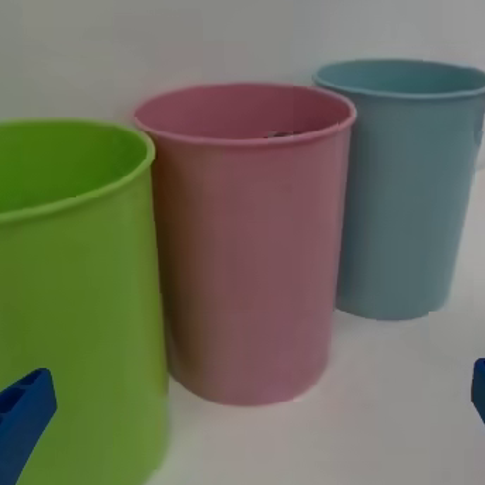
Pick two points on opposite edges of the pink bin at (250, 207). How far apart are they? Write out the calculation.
Actual size ≈ 26.9 cm
Edge pixels: (245, 83), (245, 403)
Size in pixels = 403 - 83 = 320 px
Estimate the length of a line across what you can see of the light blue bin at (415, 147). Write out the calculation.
Actual size ≈ 26.7 cm
Edge pixels: (403, 61), (403, 317)
Size in pixels = 317 - 61 = 256 px
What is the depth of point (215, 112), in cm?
48.1
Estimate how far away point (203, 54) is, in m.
0.480
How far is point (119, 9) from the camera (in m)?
0.417
